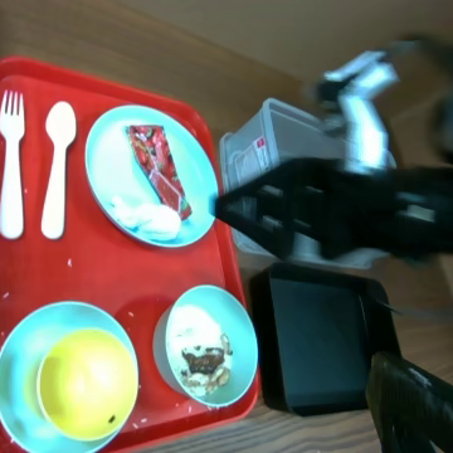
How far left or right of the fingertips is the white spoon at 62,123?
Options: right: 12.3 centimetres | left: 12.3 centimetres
left: 12.3 centimetres
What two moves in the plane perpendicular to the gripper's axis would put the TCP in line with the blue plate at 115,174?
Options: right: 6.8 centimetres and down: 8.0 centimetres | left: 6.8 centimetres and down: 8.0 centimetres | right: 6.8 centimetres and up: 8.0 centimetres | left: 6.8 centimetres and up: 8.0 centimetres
left: 6.8 centimetres and down: 8.0 centimetres
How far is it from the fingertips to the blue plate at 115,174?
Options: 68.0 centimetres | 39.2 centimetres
39.2 centimetres
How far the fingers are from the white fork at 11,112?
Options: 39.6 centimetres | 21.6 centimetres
39.6 centimetres
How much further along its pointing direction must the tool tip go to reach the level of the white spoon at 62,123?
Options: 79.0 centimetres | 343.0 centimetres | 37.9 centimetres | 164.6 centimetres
37.9 centimetres
